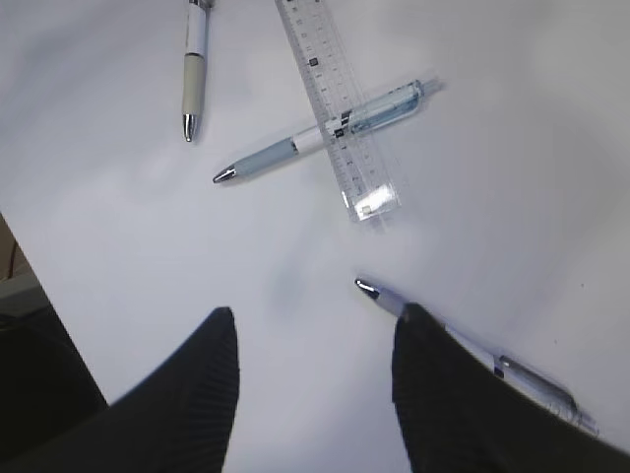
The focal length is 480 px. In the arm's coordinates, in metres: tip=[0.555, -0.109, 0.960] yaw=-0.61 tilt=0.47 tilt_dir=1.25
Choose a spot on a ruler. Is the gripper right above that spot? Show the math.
Ruler: pixel (340, 109)
Where the gripper would land: (349, 267)
Error right in the image: about -0.005 m
Error up in the image: about 0.096 m
Image right, in the arm's axes = (cos(yaw), sin(yaw)) = (cos(-0.61), sin(-0.61)) = (0.820, -0.573)
Image up, in the arm's axes = (-sin(yaw), cos(yaw)) = (0.573, 0.820)
Move = error right * image right + error up * image up = -0.005 * (0.820, -0.573) + 0.096 * (0.573, 0.820) = (0.051, 0.082) m
Target = tip + move = (0.555, -0.109) + (0.051, 0.082) = (0.606, -0.027) m
Length of the move = sqrt(0.051^2 + 0.082^2) = 0.097 m
Lined up (within 0.02 m)? 0.097 >= 0.02, so no
